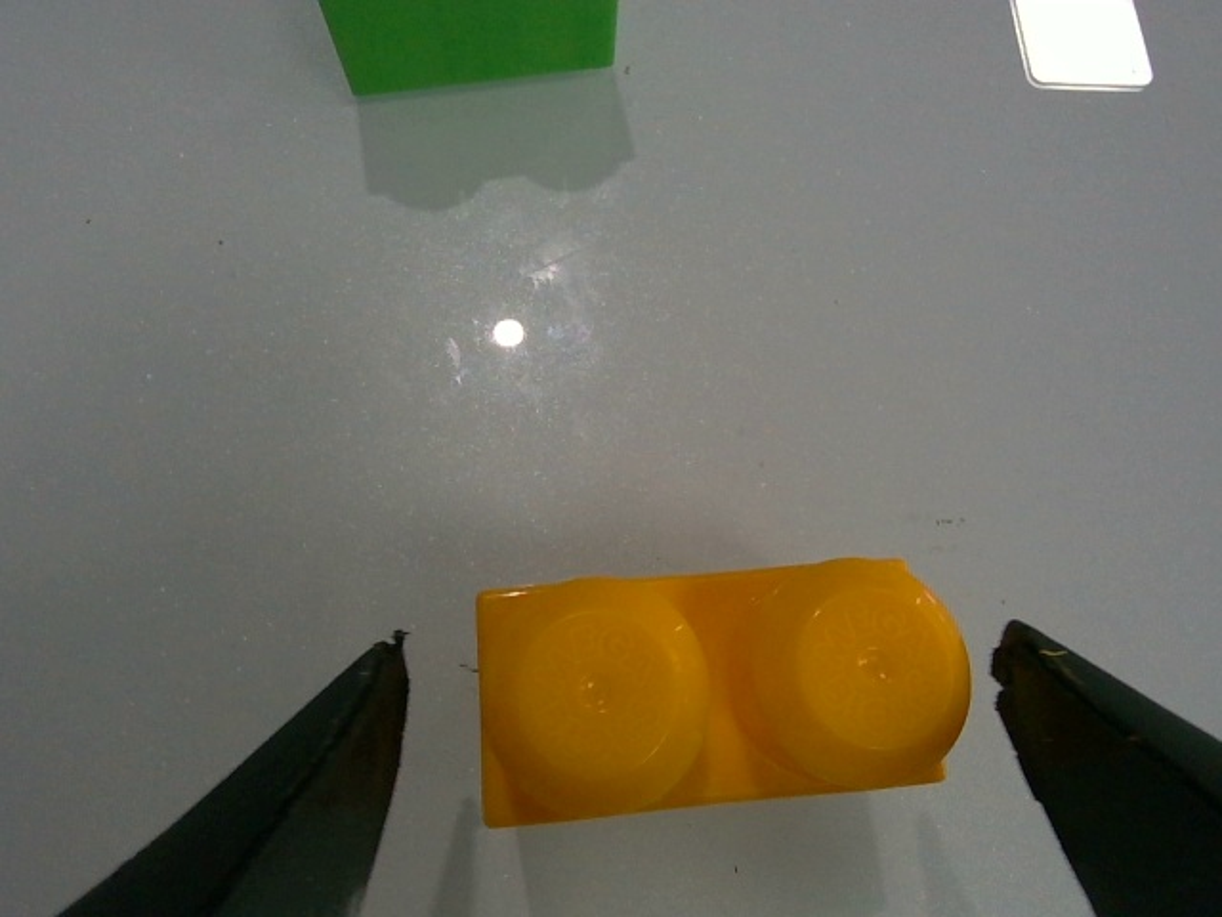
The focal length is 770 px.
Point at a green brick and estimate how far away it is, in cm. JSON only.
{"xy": [396, 46], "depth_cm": 16.7}
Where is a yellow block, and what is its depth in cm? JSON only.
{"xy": [638, 696], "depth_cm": 8.6}
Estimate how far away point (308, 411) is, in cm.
15.7
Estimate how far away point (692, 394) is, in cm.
16.2
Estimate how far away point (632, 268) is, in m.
0.17
